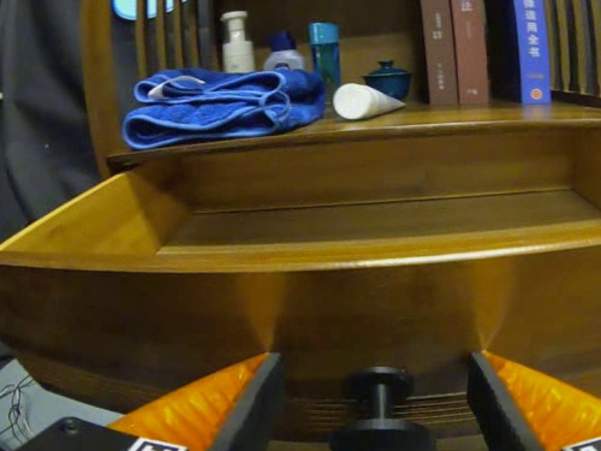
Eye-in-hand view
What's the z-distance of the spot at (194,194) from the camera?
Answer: 19.9 in, roughly.
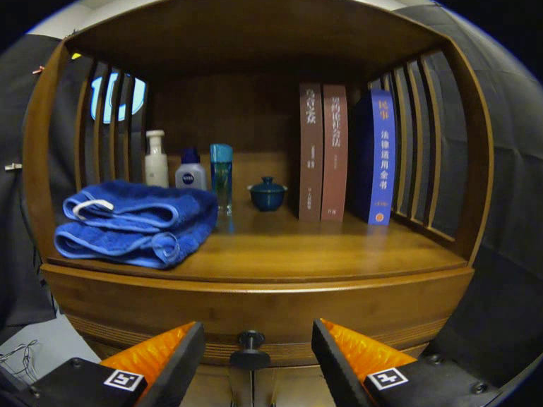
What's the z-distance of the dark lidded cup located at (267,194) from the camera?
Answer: 16.1 in, roughly.
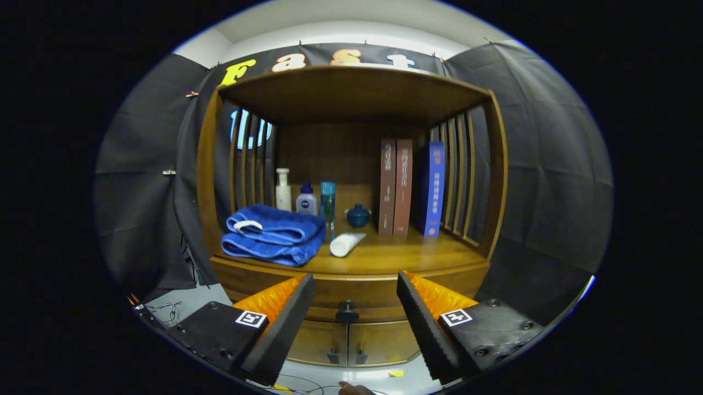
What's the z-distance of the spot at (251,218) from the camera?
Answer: 12.3 in, roughly.
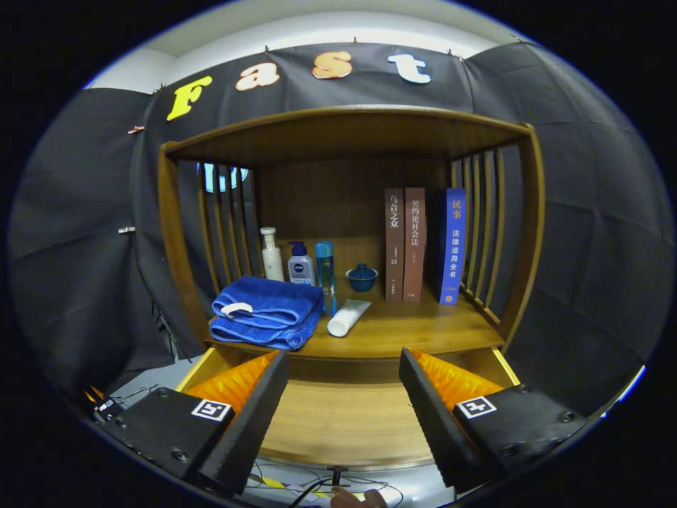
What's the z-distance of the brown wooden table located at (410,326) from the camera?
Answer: 14.8 in, roughly.
